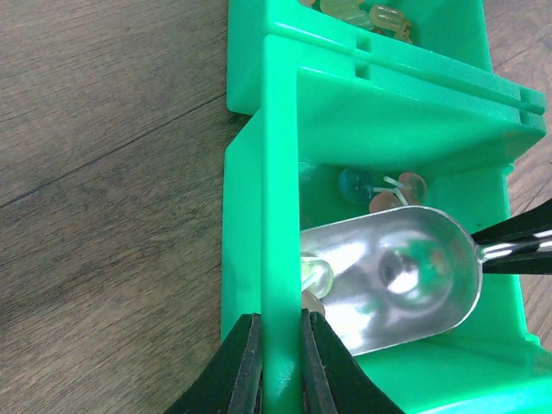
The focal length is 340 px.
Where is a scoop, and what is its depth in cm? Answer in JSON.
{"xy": [409, 269], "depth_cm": 16.3}
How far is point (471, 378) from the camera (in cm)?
13.4
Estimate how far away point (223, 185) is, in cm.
16.9
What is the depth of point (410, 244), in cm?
16.4
